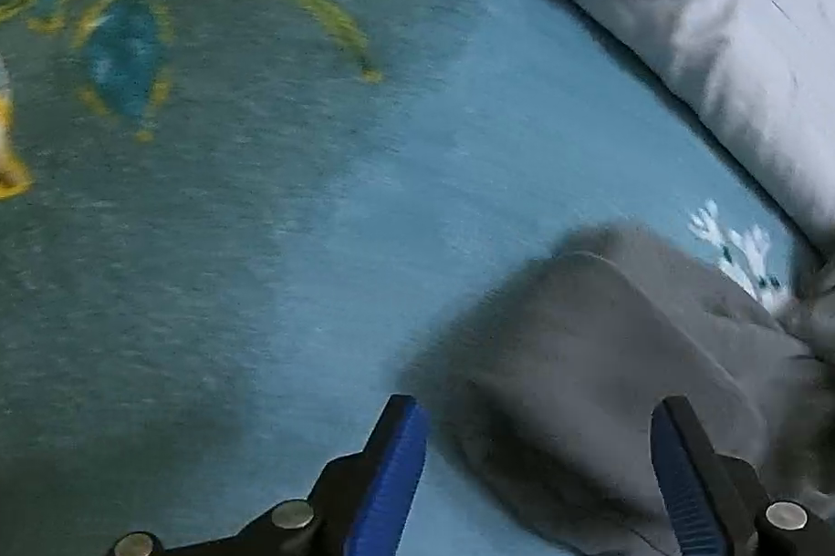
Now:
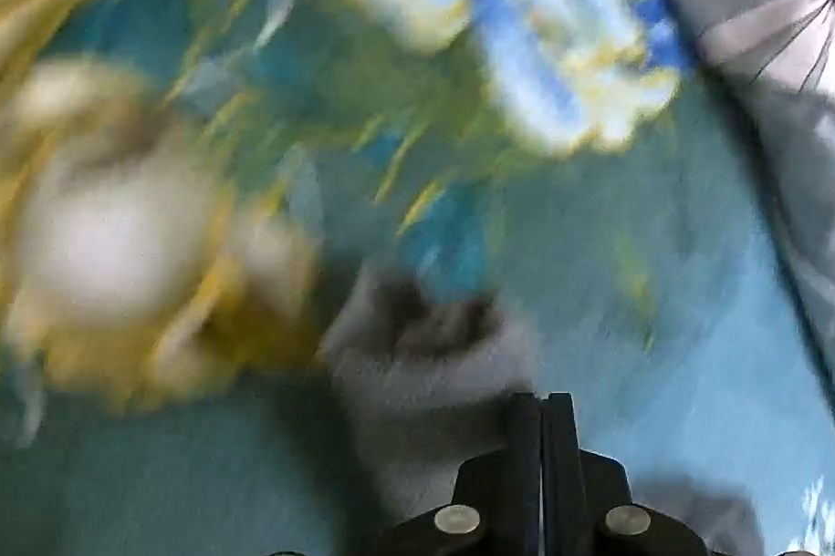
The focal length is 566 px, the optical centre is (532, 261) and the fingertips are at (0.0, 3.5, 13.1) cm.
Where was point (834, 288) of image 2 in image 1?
out of view
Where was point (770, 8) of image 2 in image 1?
out of view
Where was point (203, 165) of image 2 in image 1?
out of view
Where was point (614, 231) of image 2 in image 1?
out of view
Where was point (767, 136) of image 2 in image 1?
out of view
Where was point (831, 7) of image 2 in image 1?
out of view
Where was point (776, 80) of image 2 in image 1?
out of view
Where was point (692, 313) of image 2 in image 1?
[424, 38]
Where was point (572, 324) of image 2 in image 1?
[268, 74]
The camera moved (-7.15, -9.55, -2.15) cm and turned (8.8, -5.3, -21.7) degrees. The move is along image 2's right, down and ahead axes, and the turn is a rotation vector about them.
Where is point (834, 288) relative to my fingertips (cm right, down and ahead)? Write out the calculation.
Match in image 1: out of view, so can't triangulate
Depth by eye ≈ 29.7 cm
Right of the camera ≈ 17.6 cm
Down from the camera ≈ 1.6 cm
From the fingertips = (right, down, depth) - fingertips = (17.6, 1.6, 29.7) - (0.0, 3.5, 13.1) = (17.6, -1.9, 16.6) cm
Would the fingertips close on that exact spot? no
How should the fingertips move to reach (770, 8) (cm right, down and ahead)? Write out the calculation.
Match in image 1: out of view, so can't triangulate
Depth by eye ≈ 24.5 cm
Right of the camera ≈ 11.9 cm
Down from the camera ≈ -12.7 cm
From the fingertips = (right, down, depth) - fingertips = (11.9, -12.7, 24.5) - (0.0, 3.5, 13.1) = (11.9, -16.2, 11.4) cm
Would the fingertips close on that exact spot? no
